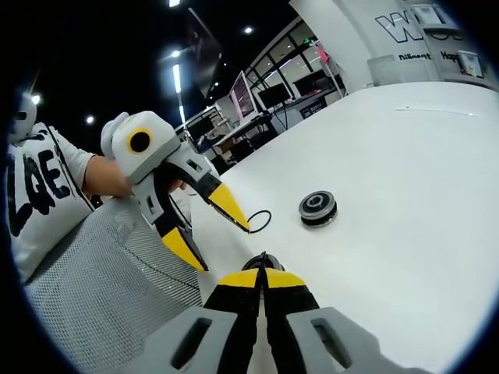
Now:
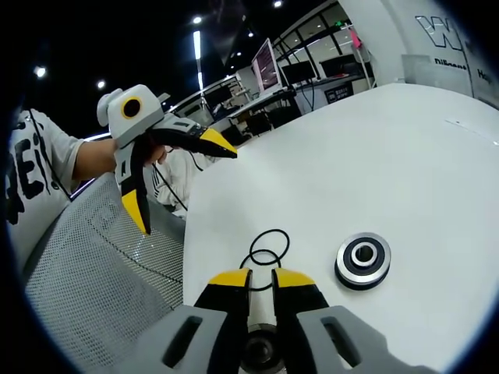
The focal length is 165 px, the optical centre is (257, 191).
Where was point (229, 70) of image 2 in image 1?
[209, 101]
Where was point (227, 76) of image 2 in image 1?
[207, 107]
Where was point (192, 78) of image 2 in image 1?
[174, 112]
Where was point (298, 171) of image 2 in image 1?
[275, 175]
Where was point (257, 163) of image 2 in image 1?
[244, 177]
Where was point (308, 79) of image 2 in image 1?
[284, 101]
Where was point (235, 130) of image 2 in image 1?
[220, 160]
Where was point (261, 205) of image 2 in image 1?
[250, 202]
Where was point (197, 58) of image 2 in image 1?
[178, 92]
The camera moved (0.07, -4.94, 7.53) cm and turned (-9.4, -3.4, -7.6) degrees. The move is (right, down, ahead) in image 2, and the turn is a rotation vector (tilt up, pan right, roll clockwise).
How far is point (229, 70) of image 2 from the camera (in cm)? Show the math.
In image 1: (209, 101)
Lens distortion: too large to triangulate
Depth by eye ≈ 371.8 cm
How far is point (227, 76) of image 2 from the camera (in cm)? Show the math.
In image 1: (207, 107)
Lens distortion: too large to triangulate
Depth by eye ≈ 385.6 cm
